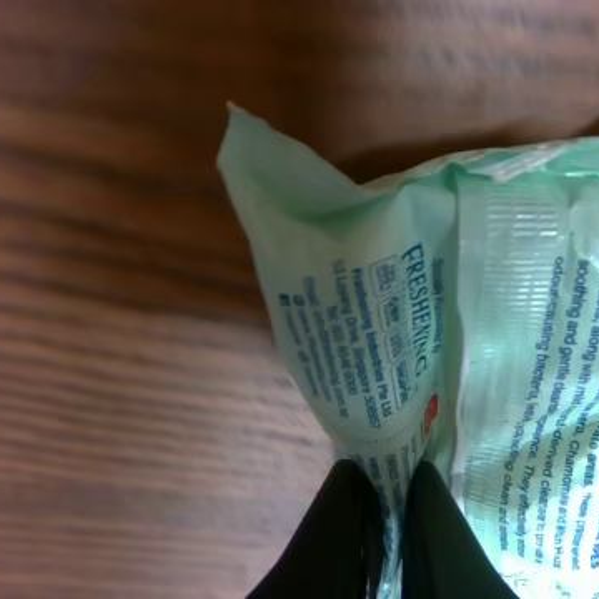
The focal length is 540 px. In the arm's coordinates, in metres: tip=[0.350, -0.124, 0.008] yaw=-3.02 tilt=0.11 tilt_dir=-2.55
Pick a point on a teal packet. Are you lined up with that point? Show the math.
Teal packet: at (534, 297)
Spot straight below the gripper: (367, 433)
Error right in the image ≈ 0.026 m
Error up in the image ≈ 0.035 m
Image right, in the arm's axes = (cos(yaw), sin(yaw)) = (cos(-3.02), sin(-3.02)) = (-0.993, -0.121)
Image up, in the arm's axes = (-sin(yaw), cos(yaw)) = (0.121, -0.993)
Move = error right * image right + error up * image up = 0.026 * (-0.993, -0.121) + 0.035 * (0.121, -0.993) = (-0.022, -0.038) m
Goal = tip + move = (0.350, -0.124) + (-0.022, -0.038) = (0.328, -0.162) m
Length of the move = sqrt((-0.022)^2 + (-0.038)^2) = 0.044 m
Lined up (within 0.02 m)? 0.044 >= 0.02, so no
